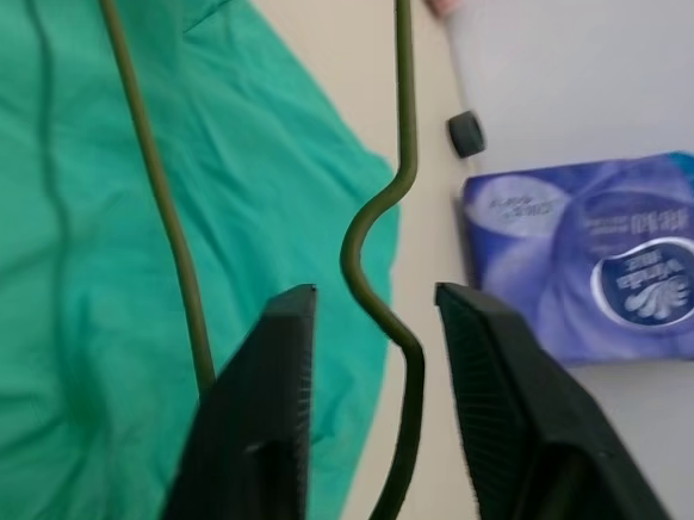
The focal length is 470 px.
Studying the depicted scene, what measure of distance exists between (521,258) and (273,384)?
1.731 feet

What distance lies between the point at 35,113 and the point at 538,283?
509 millimetres

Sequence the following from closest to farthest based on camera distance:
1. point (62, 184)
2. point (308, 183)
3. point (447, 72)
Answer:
point (62, 184)
point (308, 183)
point (447, 72)

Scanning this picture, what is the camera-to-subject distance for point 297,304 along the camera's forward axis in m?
0.083

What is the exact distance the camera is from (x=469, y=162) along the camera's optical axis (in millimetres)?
733

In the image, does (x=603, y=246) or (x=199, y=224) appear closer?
(x=199, y=224)

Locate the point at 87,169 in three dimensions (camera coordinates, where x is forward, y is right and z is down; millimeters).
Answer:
(159, -90, -31)

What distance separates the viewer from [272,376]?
0.219ft

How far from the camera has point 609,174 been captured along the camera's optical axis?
0.566 metres

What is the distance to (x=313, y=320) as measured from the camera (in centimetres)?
8.5

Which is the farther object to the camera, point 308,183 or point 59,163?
point 308,183

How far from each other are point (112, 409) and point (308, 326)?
3.89 inches

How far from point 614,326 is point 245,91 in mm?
463

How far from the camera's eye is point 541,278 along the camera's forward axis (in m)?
0.540

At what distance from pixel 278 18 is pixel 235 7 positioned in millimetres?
57

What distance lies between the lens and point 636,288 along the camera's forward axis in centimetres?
52.8

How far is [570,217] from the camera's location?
0.556 meters

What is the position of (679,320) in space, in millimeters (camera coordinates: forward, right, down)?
(516, 357, 65)

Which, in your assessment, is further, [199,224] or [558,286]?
[558,286]

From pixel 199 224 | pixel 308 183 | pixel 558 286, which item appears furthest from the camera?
pixel 558 286

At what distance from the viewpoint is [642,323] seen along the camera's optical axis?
51.8 centimetres

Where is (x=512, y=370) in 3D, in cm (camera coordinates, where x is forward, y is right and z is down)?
(6.8, 2.4, 1.6)

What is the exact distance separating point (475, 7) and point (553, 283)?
516 millimetres
